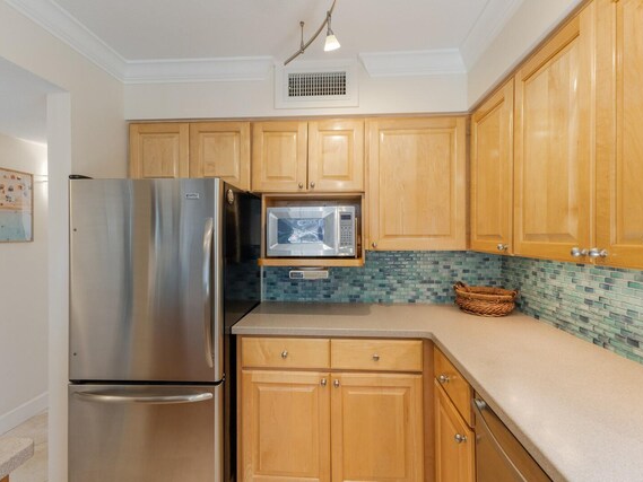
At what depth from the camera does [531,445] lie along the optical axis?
0.73m

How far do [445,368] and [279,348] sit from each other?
0.78m

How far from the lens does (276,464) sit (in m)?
1.62

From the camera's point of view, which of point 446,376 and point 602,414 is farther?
point 446,376

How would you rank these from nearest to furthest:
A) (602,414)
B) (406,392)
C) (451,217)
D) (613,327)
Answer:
(602,414) < (613,327) < (406,392) < (451,217)

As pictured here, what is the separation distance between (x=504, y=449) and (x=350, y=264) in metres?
1.07

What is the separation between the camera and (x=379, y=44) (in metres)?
1.77

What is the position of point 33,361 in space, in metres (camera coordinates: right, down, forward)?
(-2.24, 0.94, 2.54)

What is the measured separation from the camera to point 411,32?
167cm

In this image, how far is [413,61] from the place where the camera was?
1.86 m

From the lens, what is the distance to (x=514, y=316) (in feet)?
5.76

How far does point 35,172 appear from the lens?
8.52ft

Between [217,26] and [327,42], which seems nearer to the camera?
[327,42]

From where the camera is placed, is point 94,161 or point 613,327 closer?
point 613,327

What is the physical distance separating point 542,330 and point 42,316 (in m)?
3.44

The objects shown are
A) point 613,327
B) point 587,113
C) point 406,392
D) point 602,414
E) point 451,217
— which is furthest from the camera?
point 451,217

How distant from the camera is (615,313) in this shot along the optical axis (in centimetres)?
123

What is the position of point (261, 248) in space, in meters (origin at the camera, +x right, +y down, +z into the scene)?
(-0.34, 0.05, 1.87)

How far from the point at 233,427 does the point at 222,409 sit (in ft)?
0.58

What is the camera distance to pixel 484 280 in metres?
2.09

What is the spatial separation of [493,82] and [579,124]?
2.20 feet

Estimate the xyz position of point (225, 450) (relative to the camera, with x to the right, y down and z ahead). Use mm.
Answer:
(-459, 1006, 1562)

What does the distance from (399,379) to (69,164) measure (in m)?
1.92
